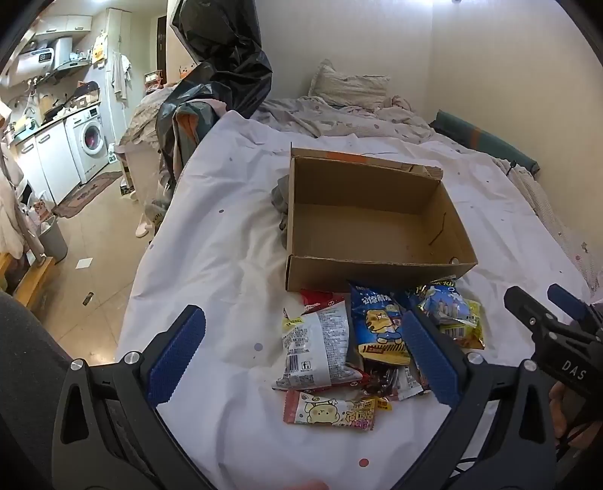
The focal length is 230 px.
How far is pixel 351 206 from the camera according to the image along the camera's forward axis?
43.5 cm

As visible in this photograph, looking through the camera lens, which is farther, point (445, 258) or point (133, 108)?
point (133, 108)

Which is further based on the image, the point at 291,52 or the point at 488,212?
the point at 291,52

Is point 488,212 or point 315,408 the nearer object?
point 315,408

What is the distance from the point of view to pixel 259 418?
18.5cm

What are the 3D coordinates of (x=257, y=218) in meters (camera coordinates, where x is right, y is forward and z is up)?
(-0.087, 0.439, 0.045)

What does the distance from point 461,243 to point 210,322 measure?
0.390 m

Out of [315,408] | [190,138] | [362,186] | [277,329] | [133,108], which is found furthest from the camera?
[133,108]

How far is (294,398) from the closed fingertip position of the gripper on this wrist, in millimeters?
136

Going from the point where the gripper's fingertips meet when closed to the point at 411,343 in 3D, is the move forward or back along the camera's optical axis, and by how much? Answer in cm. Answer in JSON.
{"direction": "back", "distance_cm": 3.9}

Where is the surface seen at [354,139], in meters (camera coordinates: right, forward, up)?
(0.215, 0.881, 0.425)

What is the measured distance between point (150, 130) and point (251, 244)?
658 mm

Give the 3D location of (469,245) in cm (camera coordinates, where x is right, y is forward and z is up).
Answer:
(25.8, 29.5, -0.6)

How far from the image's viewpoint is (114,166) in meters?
1.900

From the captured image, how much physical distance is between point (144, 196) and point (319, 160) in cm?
68.1

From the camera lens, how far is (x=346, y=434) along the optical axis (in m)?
0.176

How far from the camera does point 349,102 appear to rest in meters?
1.428

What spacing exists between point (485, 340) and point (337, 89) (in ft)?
5.353

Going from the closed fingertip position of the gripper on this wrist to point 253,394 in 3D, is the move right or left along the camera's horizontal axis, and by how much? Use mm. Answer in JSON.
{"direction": "left", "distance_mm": 53}

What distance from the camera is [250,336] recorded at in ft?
0.862

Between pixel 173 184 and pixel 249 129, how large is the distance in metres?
0.300

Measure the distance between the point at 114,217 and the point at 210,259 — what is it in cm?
146.2

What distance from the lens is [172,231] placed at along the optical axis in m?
0.363

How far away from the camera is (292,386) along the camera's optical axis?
199mm

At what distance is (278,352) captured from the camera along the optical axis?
9.92 inches

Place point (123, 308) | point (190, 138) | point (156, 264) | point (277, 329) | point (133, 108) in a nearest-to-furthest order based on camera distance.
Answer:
point (277, 329) < point (156, 264) < point (190, 138) < point (123, 308) < point (133, 108)

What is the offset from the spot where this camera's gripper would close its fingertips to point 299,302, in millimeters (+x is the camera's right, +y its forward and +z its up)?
(-4, 177, -47)
